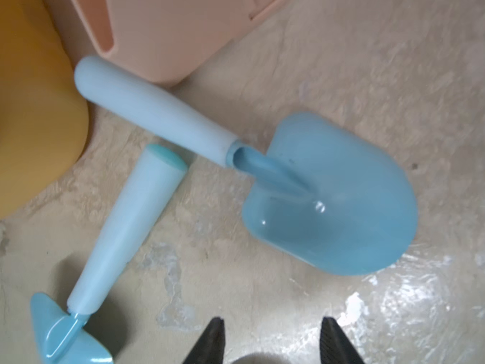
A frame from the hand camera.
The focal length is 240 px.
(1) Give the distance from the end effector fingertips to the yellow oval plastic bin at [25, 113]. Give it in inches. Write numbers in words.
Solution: Six inches
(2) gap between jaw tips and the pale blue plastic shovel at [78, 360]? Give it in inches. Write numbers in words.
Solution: Six inches
